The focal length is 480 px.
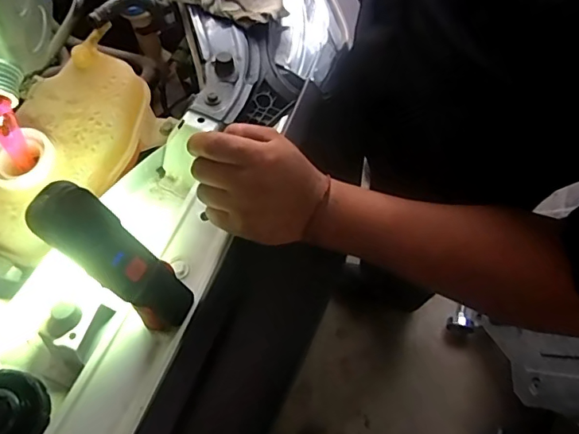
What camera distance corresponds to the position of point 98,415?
363 mm

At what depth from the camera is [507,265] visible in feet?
1.177

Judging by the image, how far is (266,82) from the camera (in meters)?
0.540

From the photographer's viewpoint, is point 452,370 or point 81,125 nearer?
point 81,125

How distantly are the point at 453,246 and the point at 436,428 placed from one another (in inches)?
39.75

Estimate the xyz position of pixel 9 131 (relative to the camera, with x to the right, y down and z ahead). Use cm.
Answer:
(-26.3, -8.0, 44.7)

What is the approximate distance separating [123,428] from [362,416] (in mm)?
1016

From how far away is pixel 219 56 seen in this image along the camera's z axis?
51.5cm

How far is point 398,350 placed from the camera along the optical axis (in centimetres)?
131.4

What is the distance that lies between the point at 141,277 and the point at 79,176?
166mm

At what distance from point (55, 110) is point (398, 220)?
0.356 m

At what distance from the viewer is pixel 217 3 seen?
0.580 m

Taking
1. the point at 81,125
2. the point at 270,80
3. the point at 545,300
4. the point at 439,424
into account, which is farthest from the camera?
the point at 439,424

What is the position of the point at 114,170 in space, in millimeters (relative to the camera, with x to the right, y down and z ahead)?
(-178, -48, 488)

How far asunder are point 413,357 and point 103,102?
1.099 m

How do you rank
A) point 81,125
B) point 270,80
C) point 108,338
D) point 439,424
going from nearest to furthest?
point 108,338
point 81,125
point 270,80
point 439,424

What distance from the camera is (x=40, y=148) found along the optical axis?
455 mm

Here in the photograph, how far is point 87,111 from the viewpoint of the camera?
1.573 ft

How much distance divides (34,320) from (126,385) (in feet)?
0.333

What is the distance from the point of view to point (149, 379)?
0.370 m

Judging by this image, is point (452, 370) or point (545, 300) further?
point (452, 370)

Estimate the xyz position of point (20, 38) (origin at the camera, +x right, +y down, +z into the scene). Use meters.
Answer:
(-0.226, -0.150, 0.400)

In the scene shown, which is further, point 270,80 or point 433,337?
point 433,337
